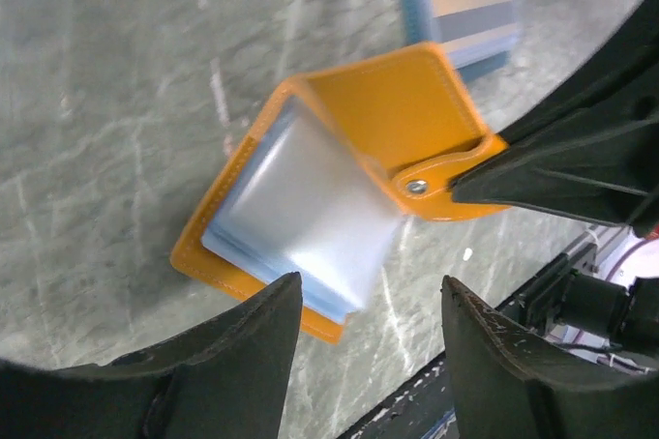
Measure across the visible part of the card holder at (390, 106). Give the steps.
Real span ≈ 12.4 cm
Edge pixels: (215, 286), (463, 88)
Span in the image = √((463 − 215)² + (286 − 88)²) = 317 px
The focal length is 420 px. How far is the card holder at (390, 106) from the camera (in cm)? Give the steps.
Distance = focal length × real span / span in the image = 420 × 12.4 / 317 = 16.4 cm
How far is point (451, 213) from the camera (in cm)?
20.6
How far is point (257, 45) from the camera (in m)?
0.162
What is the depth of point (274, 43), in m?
0.167
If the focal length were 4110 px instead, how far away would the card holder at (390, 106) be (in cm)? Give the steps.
Distance = focal length × real span / span in the image = 4110 × 12.4 / 317 = 160.8 cm
